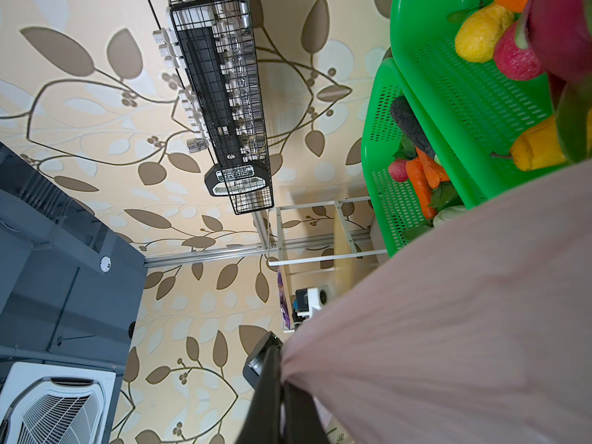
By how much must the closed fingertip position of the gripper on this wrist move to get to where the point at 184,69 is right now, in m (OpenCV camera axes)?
(-0.137, -0.230, 0.209)

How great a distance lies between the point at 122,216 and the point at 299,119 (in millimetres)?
649

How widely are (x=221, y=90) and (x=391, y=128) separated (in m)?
0.386

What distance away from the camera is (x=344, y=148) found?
668 mm

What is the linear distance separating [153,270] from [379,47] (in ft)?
3.505

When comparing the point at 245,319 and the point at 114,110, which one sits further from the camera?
the point at 245,319

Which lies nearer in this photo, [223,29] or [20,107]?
[223,29]

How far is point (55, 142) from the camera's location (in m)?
0.539

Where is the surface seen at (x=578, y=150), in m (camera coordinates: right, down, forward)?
(0.168, -0.040, 0.157)

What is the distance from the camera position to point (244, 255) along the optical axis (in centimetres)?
103.9

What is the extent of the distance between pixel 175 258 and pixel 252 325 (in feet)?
1.390

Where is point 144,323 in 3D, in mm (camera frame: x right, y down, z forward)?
(-573, 360, 916)

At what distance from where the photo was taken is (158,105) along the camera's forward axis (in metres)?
0.507

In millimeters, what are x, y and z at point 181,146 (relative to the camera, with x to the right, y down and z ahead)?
(-284, -176, 599)

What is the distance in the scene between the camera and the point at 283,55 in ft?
1.530

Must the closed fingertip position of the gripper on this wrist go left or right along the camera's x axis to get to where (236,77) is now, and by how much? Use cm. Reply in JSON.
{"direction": "left", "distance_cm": 7.5}

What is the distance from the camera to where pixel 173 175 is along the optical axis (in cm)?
66.9

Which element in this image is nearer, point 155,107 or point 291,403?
point 291,403

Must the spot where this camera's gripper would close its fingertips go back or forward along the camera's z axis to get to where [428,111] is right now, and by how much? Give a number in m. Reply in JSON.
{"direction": "forward", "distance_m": 0.231}

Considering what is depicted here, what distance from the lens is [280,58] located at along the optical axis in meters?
0.469

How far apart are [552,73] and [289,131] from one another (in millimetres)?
468

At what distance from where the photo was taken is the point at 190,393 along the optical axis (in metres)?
0.801

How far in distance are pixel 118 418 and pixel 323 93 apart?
3.542 ft

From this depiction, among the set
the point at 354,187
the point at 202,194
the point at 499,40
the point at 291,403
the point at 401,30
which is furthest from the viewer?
the point at 354,187

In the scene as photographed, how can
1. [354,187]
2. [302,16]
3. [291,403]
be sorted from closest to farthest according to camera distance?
[291,403]
[302,16]
[354,187]

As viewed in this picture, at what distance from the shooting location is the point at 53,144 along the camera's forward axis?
0.543 metres

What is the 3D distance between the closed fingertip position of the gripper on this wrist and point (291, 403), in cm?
2.9
